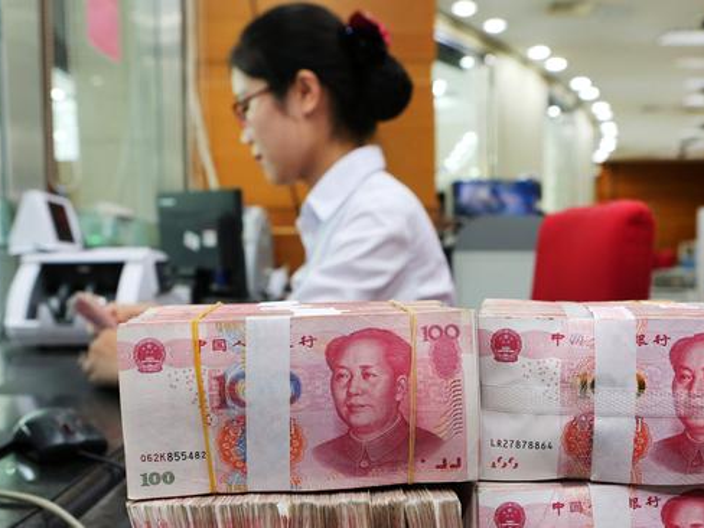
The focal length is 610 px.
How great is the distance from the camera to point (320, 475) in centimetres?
44

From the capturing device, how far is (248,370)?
44 centimetres

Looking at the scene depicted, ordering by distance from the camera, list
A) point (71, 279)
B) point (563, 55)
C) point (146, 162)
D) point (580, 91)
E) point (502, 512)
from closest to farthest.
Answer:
point (502, 512) < point (71, 279) < point (146, 162) < point (563, 55) < point (580, 91)

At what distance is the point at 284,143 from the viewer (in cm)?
128

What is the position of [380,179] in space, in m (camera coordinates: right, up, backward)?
(0.06, 0.17, -1.24)

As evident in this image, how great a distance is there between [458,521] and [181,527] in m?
0.20

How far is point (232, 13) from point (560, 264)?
2709mm

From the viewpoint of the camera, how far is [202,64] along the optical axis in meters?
3.37

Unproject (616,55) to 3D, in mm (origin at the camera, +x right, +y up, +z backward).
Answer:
(2825, 2224, -6380)

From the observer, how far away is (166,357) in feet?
1.44

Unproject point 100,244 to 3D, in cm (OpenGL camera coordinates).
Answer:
(-90, 7, -223)

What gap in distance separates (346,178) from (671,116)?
929cm

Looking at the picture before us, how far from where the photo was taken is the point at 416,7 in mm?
3207

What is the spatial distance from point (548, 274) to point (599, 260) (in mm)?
206

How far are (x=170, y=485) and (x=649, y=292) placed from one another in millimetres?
949

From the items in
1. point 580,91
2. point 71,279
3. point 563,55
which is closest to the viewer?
point 71,279

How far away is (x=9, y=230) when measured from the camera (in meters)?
1.81

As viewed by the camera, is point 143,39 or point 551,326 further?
point 143,39

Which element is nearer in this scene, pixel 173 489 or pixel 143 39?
pixel 173 489

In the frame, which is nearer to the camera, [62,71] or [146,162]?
[62,71]

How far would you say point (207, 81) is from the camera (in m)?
3.37

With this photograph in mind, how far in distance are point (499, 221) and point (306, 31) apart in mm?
1902

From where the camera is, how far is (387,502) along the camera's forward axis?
427 millimetres
